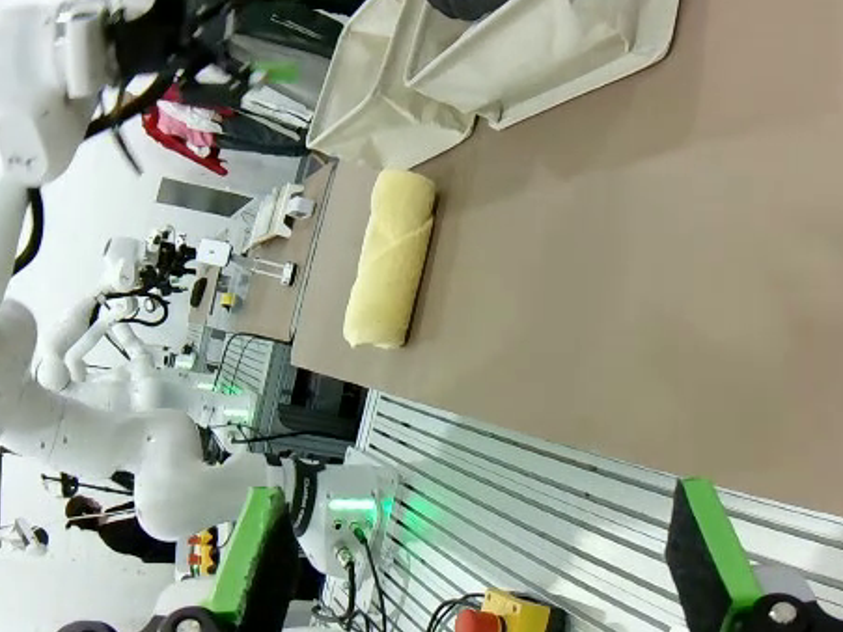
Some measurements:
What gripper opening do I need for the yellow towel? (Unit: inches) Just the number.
3.0
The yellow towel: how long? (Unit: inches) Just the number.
8.3
